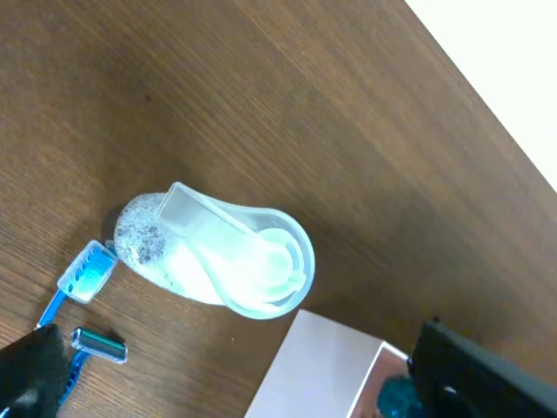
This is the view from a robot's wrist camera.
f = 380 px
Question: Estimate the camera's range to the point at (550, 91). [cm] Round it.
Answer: 40

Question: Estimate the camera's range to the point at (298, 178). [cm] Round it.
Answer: 32

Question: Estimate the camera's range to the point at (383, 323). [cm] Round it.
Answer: 36

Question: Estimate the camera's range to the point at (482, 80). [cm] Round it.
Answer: 43

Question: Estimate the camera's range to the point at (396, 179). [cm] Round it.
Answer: 38

